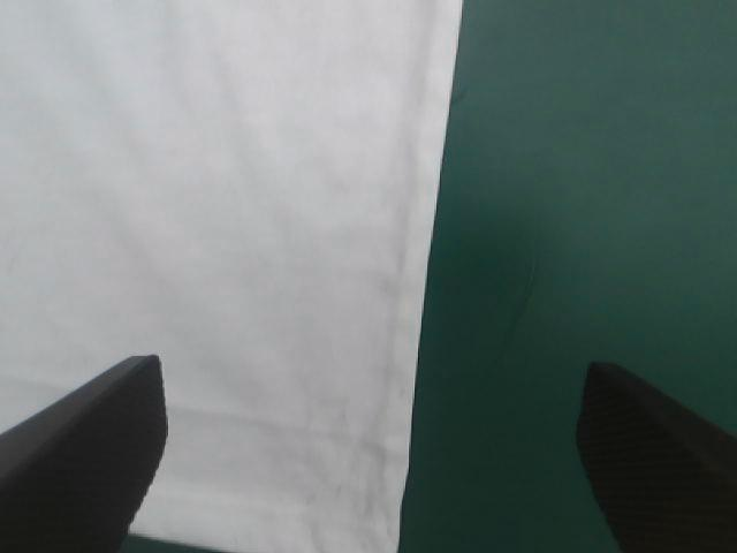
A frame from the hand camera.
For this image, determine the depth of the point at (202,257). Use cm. 20.0 cm.
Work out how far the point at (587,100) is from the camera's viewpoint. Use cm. 18.8 cm.
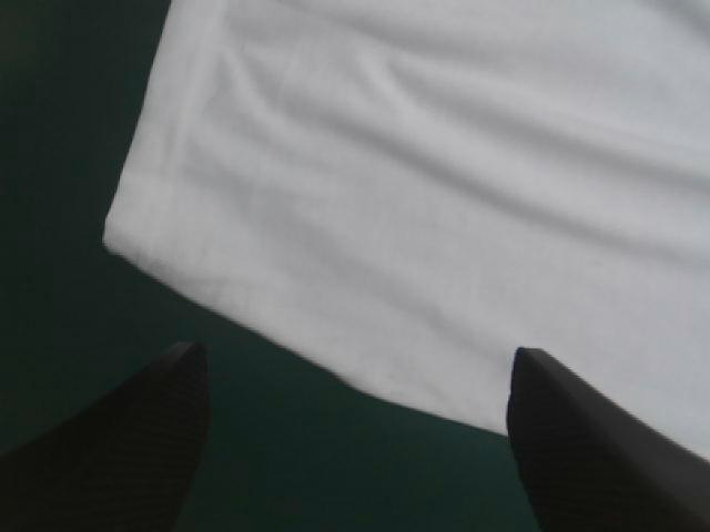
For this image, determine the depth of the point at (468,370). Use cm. 25.4 cm.
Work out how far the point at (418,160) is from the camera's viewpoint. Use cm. 24.4 cm.
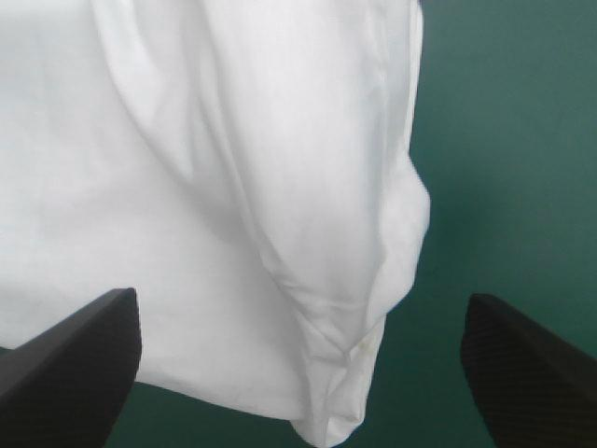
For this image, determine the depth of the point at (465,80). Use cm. 17.1 cm.
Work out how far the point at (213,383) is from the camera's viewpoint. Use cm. 20.6 cm.
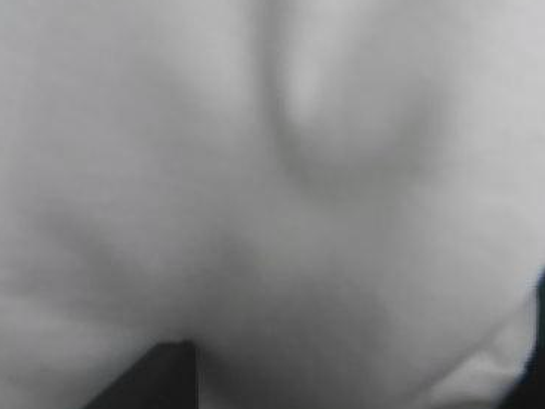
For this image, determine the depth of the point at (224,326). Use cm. 11.4 cm.
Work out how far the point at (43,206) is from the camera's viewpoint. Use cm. 11.1 cm.
